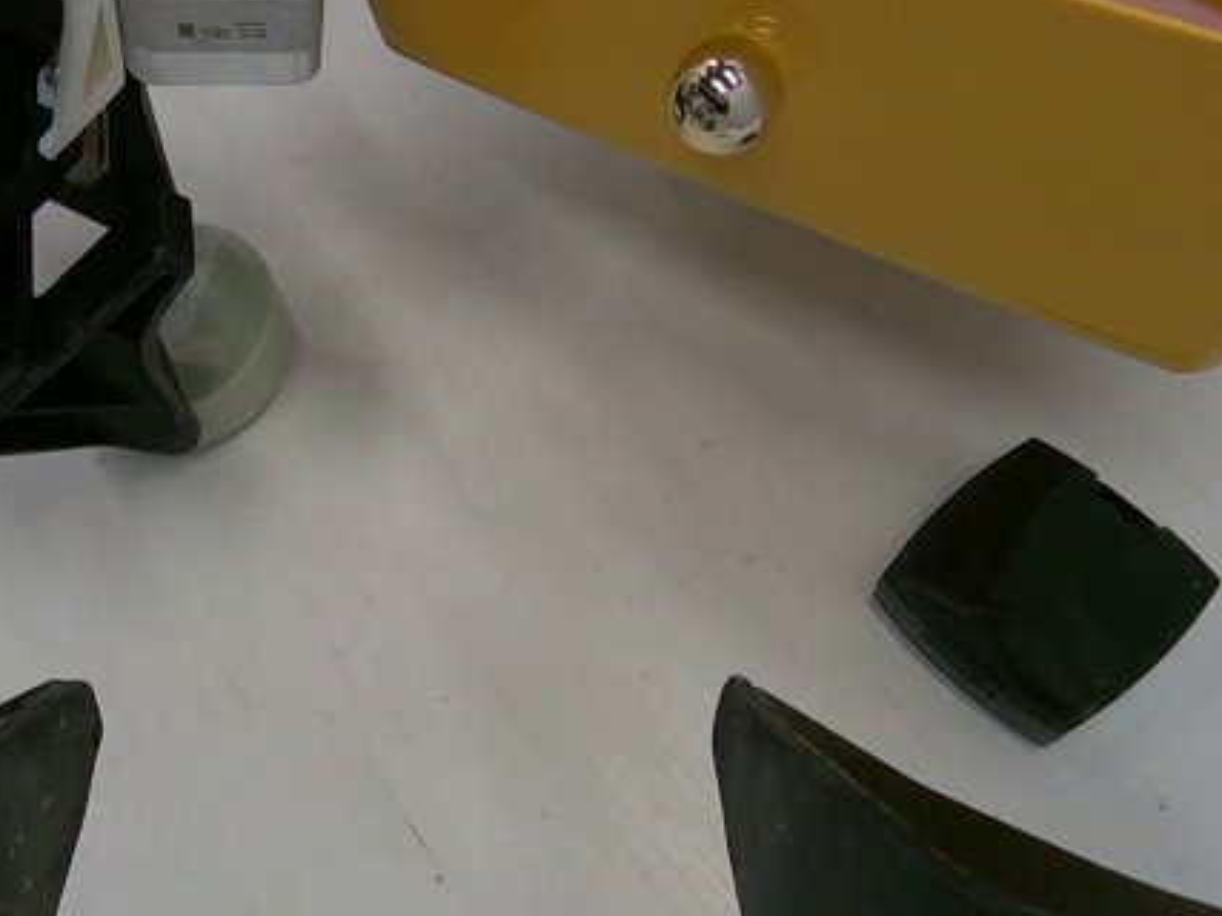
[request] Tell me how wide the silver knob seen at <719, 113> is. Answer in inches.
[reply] approximately 0.7 inches
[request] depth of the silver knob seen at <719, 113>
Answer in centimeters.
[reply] approximately 22.7 centimeters
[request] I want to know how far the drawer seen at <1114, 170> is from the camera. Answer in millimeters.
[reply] approximately 202 millimeters
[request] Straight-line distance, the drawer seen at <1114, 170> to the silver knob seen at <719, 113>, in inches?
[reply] approximately 2.9 inches
